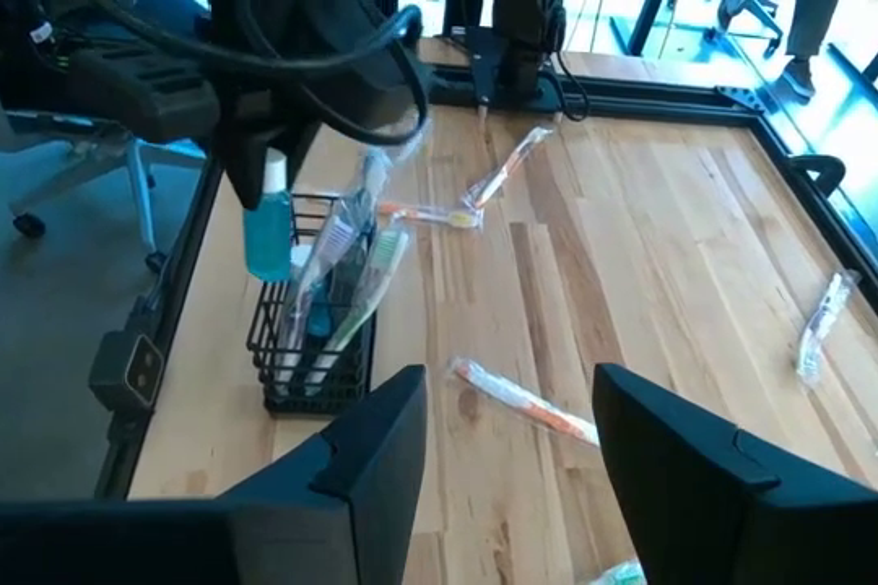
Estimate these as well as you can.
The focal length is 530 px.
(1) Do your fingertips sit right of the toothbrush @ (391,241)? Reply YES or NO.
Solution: YES
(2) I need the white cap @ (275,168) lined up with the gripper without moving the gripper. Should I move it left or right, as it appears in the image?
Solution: right
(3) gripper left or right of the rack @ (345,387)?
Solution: right
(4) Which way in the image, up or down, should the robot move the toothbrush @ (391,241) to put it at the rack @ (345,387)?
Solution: down
